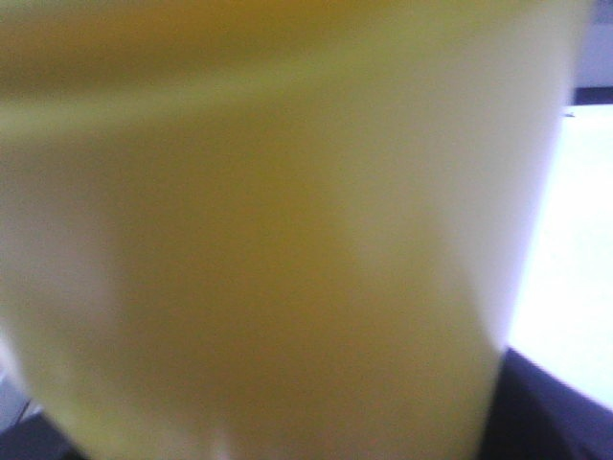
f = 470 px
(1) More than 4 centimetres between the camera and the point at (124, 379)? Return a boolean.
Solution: true
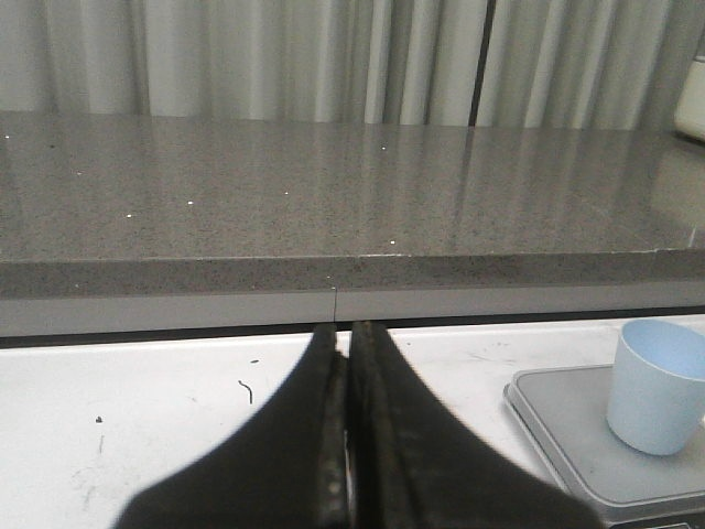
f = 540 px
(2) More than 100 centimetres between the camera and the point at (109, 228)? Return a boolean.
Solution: false
